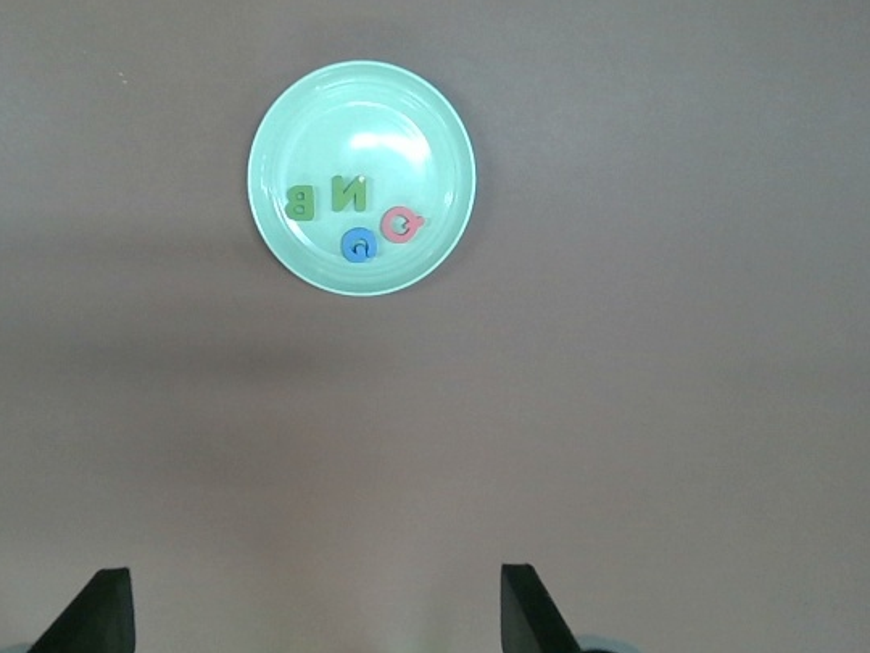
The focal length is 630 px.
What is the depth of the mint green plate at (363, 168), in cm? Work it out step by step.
True size ≈ 19.8 cm
Opposite edges: (361, 62), (361, 294)
Size in pixels = 294 − 62 = 232 px
Distance = focal length × true size / size in pixels = 630 × 19.8 / 232 = 53.8 cm
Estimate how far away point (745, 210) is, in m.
0.561
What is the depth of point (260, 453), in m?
0.642
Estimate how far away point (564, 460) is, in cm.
63.5
